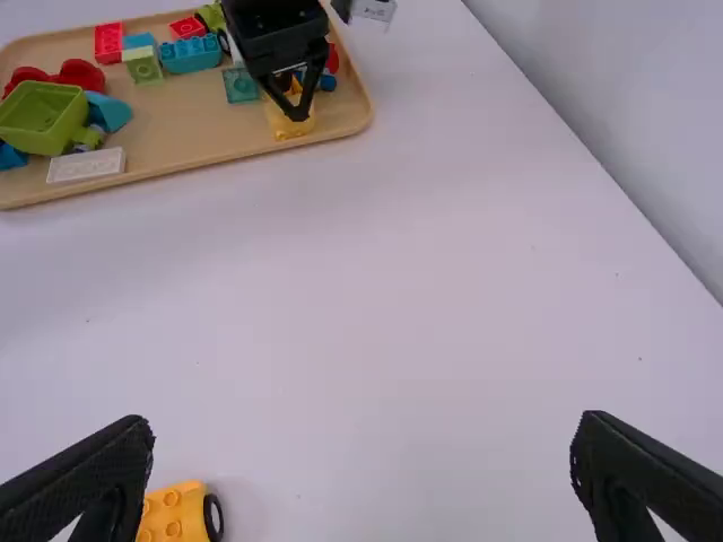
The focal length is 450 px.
If the dark wheel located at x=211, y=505 slid steadily rightward across the picture while the block located at x=71, y=168 stayed put, would their side-to-side gap shrink at first?
=> no
To push the dark wheel toward the block located at x=71, y=168, which side of the dark wheel does my hand go on, left or right, from the camera's view?
=> right
If objects were handed over in order from the top of the image to the bottom, which of the block located at x=71, y=168 or the dark wheel would be handed over first?
=> the block
If pixels are streamed from the bottom row upward, does the block located at x=71, y=168 arrive before the dark wheel?
=> no
